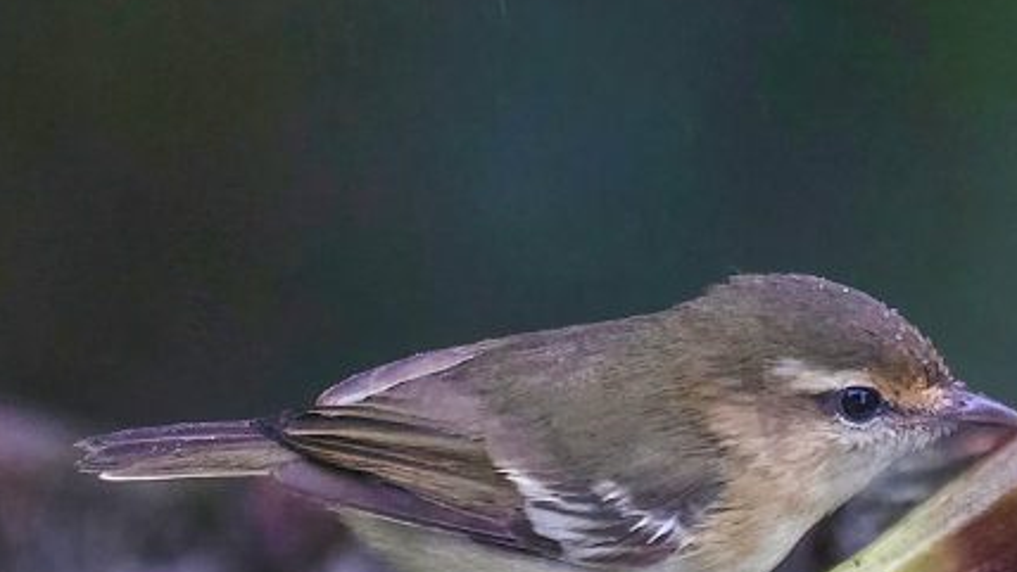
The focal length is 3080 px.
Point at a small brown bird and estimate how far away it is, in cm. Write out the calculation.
Location: (595, 468)
Edges: (89, 468), (1001, 404)
Size in the image = √((1001 − 89)² + (468 − 404)²) = 914 px
True size ≈ 10.4 cm
Distance from the camera = focal length × true size / size in the image = 3080 × 10.4 / 914 = 35.0 cm
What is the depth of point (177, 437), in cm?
34.1
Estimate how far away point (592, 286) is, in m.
0.368
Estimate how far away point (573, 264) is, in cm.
36.6
